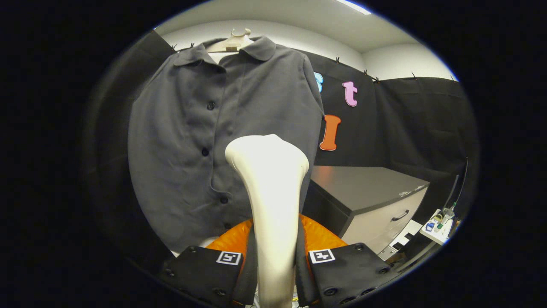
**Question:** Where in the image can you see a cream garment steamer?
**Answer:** (269, 188)

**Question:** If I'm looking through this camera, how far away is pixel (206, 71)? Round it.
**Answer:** 22 centimetres

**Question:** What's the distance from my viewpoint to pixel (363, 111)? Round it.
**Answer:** 111 centimetres

